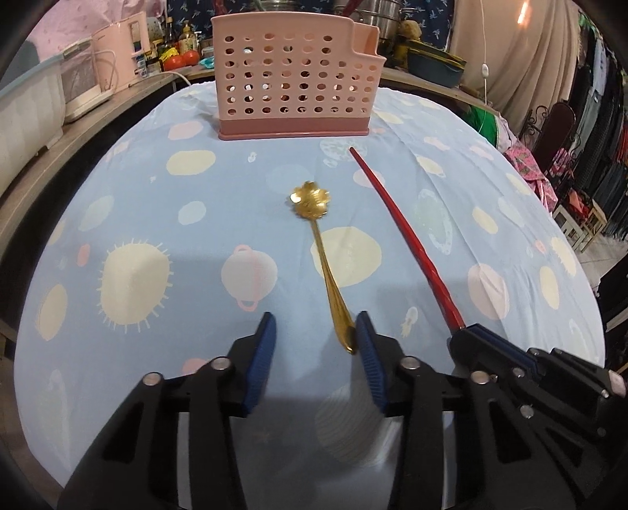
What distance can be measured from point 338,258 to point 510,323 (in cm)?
14.2

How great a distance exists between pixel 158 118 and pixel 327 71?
0.920ft

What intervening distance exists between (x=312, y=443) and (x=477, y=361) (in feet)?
0.31

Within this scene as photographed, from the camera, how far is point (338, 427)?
9.4 centimetres

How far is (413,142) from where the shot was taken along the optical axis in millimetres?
272

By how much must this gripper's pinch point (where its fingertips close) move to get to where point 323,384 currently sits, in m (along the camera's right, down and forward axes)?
(0.005, 0.029, -0.024)

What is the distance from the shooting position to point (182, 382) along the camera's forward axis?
7.0 cm

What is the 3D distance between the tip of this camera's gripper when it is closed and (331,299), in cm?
1.5

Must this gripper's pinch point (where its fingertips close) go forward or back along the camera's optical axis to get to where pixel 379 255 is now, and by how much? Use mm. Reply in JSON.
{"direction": "forward", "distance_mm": 27}

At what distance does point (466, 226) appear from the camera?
0.19 metres

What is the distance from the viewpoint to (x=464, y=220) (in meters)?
0.19

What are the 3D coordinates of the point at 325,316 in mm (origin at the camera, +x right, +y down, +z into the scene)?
(6, 34, 129)

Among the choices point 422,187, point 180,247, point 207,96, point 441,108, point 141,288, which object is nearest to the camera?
point 141,288

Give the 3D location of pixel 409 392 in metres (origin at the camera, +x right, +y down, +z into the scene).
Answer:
(0.031, 0.045, 0.065)

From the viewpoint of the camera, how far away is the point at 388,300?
138 mm

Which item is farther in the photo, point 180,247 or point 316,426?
point 180,247

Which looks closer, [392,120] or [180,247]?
[180,247]

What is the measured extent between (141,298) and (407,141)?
325 mm

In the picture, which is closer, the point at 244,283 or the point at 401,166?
the point at 244,283

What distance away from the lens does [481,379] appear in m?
0.06

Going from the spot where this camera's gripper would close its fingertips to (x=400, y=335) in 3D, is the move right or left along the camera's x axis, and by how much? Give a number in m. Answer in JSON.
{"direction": "right", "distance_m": 0.048}

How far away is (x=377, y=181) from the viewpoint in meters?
0.21

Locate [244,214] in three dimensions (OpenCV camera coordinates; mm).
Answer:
(-51, -29, 170)

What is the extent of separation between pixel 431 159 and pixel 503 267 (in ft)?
0.51

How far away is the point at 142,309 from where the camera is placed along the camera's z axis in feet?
0.39

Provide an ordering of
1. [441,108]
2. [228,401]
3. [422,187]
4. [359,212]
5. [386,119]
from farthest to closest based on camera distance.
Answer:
[441,108]
[386,119]
[422,187]
[359,212]
[228,401]

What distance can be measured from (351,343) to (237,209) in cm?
12.3
